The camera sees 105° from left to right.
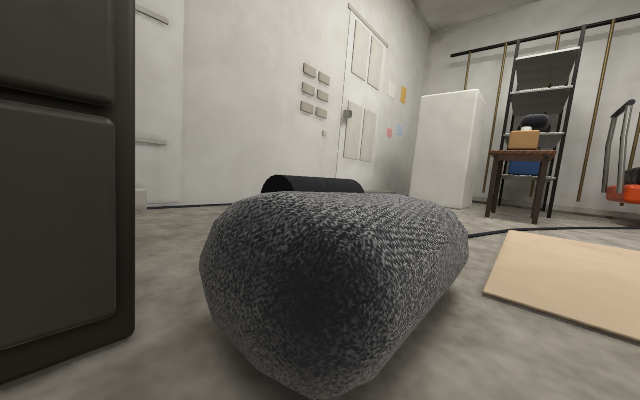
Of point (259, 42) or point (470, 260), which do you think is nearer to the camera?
point (470, 260)

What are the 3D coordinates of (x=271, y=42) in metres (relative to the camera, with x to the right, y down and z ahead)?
(-0.415, -1.349, 2.118)

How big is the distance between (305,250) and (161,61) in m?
1.817

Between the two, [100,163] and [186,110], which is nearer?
[100,163]

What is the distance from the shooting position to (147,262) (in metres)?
0.733

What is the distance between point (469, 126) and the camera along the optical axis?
2.859 m

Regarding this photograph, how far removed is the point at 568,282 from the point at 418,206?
68.6 cm

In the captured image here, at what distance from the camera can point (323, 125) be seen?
277.6cm

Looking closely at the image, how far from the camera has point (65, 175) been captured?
316 millimetres

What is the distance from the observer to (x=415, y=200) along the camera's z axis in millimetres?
662

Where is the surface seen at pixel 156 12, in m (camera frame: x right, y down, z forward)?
(-0.974, -1.117, 1.474)

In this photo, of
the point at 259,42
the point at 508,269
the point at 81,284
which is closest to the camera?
the point at 81,284

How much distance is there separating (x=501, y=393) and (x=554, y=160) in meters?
4.790

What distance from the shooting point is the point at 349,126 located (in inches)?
122.78

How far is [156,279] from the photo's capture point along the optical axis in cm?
63.4

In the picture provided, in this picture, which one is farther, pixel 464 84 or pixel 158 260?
pixel 464 84

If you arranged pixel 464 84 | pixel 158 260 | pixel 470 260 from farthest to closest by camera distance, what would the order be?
1. pixel 464 84
2. pixel 470 260
3. pixel 158 260

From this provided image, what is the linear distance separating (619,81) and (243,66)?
484.8 cm

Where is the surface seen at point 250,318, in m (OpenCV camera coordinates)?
(-0.079, 0.134, 0.280)

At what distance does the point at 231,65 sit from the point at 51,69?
183.6cm

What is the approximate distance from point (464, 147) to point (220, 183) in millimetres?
2696

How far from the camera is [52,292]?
1.054 ft

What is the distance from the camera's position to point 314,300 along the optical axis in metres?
0.254
